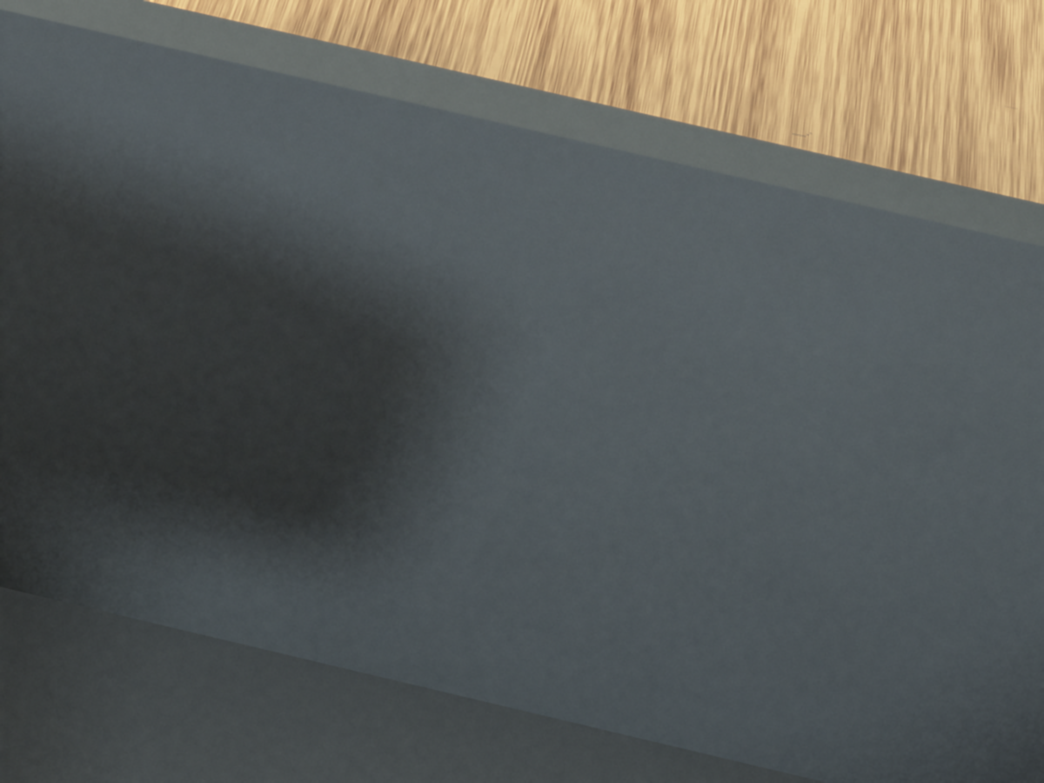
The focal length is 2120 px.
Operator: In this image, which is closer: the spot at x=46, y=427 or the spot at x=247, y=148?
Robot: the spot at x=247, y=148
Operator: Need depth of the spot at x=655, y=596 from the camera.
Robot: 39.5 cm
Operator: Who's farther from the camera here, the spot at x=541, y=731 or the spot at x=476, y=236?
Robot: the spot at x=541, y=731
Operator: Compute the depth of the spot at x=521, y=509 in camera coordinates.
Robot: 38.2 cm
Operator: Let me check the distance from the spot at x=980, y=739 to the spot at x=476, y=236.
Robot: 15.7 cm
